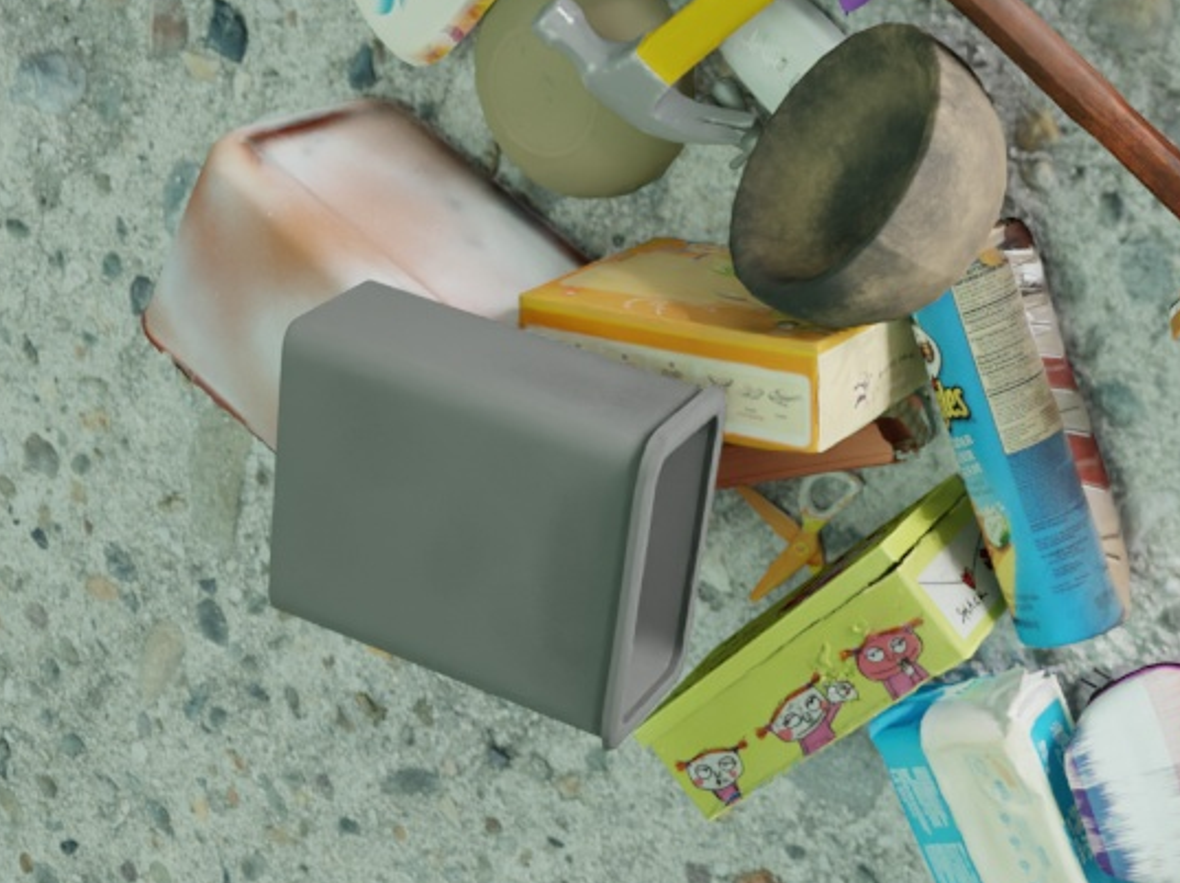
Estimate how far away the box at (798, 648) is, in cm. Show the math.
Opposite edges: (672, 778), (984, 549)
Real span across the view ~ 22.6 cm
Apparent span = sqrt((984 - 672)**2 + (778 - 549)**2) = 387 px
Focal length ~ 2020 px
Distance = focal length * real span / apparent span = 2020 * 22.6 / 387 = 118.0 cm
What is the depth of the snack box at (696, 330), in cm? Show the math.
Opposite edges: (561, 276), (887, 410)
Real span across the view ~ 20.0 cm
Apparent span = sqrt((887 - 561)**2 + (410 - 276)**2) = 352 px
Distance = focal length * real span / apparent span = 2020 * 20.0 / 352 = 114.8 cm
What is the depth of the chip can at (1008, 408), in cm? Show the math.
Opposite edges: (970, 266), (1090, 639)
Real span across the view ~ 21.4 cm
Apparent span = sqrt((1090 - 970)**2 + (639 - 266)**2) = 392 px
Distance = focal length * real span / apparent span = 2020 * 21.4 / 392 = 110.3 cm
